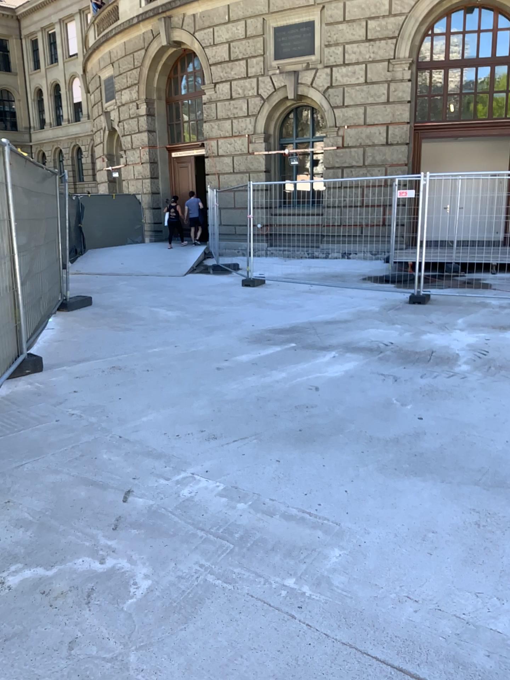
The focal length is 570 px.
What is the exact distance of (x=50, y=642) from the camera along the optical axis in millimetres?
1879

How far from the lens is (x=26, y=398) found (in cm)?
438

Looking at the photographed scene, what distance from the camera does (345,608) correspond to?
2.02m

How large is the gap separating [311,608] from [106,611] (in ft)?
2.38

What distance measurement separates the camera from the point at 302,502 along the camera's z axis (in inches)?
109

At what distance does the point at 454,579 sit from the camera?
7.18ft

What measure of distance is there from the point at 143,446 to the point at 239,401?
1.04 metres

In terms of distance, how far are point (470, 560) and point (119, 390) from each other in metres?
3.01

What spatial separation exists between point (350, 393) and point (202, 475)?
1.77 m

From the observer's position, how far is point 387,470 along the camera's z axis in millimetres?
3111

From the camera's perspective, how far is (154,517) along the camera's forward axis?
262cm

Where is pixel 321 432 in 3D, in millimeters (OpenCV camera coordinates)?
(422, 613, 3674)

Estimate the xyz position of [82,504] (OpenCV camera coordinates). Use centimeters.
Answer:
(-84, 80, 274)

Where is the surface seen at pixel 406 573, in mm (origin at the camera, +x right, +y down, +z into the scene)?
(585, 917, 2215)

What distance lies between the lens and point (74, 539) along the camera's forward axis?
2.46 metres

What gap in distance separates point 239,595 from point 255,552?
0.27 metres

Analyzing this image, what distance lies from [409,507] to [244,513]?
78cm

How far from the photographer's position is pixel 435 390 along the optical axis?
4469mm
